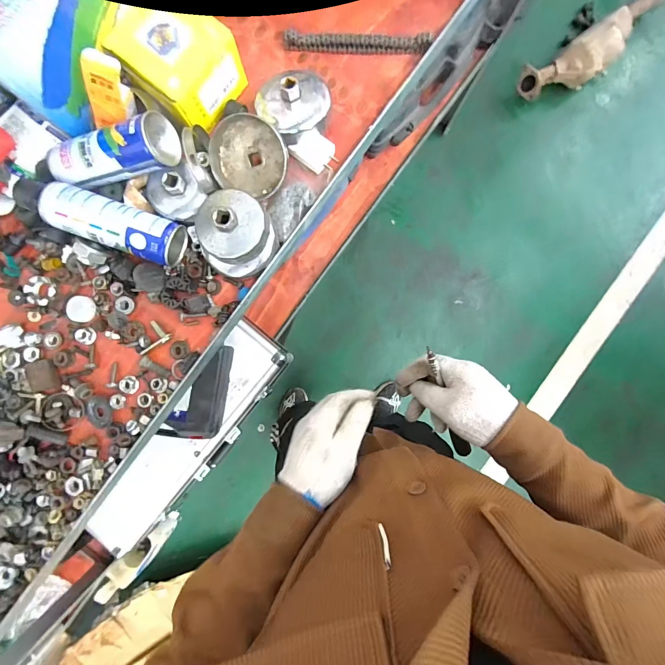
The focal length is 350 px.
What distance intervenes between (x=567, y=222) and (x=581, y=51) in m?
0.606

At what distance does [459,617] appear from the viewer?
0.608 ft

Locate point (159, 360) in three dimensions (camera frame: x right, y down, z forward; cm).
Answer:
(-21.9, 3.6, 44.7)

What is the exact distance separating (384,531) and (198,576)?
0.661 ft

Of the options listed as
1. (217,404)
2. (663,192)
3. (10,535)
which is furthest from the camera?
(663,192)

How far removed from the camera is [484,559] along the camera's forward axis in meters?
0.242

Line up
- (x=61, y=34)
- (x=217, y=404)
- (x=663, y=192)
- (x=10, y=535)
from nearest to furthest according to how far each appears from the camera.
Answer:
1. (x=61, y=34)
2. (x=10, y=535)
3. (x=217, y=404)
4. (x=663, y=192)

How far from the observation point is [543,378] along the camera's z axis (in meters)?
1.418

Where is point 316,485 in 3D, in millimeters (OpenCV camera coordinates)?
(-16, 159, 366)

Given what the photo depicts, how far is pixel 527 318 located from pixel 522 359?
0.167 meters

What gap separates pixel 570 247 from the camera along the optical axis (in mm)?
1414

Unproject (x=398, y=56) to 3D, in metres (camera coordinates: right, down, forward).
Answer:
(0.087, -0.363, 0.463)

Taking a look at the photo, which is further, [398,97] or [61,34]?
[398,97]

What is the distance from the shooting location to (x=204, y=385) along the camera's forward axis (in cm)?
74.3

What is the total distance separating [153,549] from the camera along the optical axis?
1239 millimetres

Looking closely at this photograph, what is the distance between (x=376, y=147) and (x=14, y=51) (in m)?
0.764

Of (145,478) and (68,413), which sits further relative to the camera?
(145,478)

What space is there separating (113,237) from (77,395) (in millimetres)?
201

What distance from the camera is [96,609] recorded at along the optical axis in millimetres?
1194

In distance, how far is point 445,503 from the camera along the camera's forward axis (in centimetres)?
30.1

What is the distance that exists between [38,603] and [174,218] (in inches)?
42.52

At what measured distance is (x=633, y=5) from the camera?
4.304 feet
